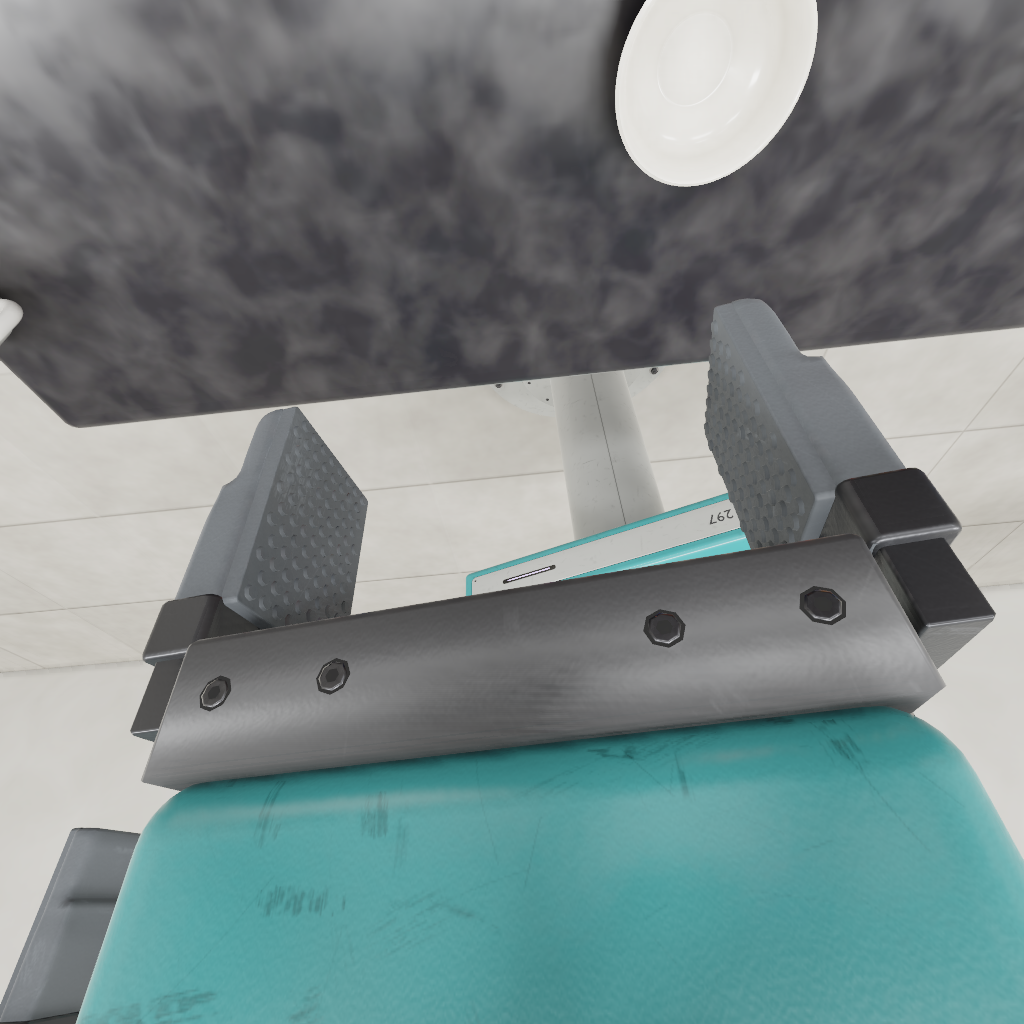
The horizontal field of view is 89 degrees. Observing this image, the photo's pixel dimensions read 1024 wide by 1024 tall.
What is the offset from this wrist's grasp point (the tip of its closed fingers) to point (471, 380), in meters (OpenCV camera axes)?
(-0.040, -0.105, 0.376)

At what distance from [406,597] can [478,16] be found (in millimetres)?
2278

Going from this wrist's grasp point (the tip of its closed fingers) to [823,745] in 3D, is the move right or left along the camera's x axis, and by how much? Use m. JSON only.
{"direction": "right", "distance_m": 0.031}

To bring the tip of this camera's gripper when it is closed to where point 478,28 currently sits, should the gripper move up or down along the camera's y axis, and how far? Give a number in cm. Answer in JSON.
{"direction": "up", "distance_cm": 26.2}

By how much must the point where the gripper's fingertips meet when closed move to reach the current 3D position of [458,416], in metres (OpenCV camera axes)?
(-0.162, -0.265, 1.432)

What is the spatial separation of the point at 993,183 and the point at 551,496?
152.6 cm

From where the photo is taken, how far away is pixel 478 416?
156.5 cm

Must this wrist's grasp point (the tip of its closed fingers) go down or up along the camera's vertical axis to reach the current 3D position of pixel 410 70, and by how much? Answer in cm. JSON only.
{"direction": "up", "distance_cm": 24.9}

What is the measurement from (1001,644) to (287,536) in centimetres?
339.8

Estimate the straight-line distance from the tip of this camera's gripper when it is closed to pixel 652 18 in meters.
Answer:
0.316

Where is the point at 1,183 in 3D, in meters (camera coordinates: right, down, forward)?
(-0.350, -0.225, 0.355)

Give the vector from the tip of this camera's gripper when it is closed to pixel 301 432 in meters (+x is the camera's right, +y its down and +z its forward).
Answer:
(-0.049, 0.005, -0.009)

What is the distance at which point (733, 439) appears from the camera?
11.0 cm

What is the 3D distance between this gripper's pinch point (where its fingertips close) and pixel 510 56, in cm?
31.6

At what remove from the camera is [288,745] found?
0.211 ft

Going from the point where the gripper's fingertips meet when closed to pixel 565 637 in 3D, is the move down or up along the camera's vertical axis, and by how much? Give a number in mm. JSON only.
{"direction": "down", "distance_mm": 39}

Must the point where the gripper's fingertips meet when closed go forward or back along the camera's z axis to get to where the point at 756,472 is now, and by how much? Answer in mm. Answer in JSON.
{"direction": "back", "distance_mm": 30}

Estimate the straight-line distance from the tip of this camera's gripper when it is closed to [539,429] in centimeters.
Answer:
151.2

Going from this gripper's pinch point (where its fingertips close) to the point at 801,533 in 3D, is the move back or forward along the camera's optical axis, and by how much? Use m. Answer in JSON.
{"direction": "back", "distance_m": 0.046}

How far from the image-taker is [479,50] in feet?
1.026
